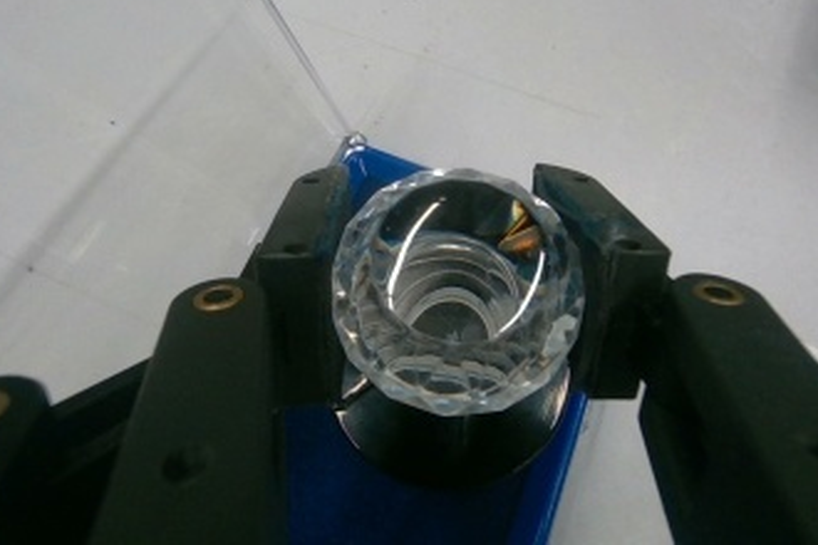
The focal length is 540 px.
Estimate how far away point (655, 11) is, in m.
0.199
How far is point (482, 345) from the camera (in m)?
0.089
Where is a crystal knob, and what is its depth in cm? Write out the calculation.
Position in the image: (459, 300)
Edge pixels: (457, 172), (457, 414)
Apparent span = 414 − 172 = 242 px
True span ≈ 4.3 cm
Depth = focal length × true span / apparent span = 540 × 4.3 / 242 = 9.6 cm
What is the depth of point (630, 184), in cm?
16.7
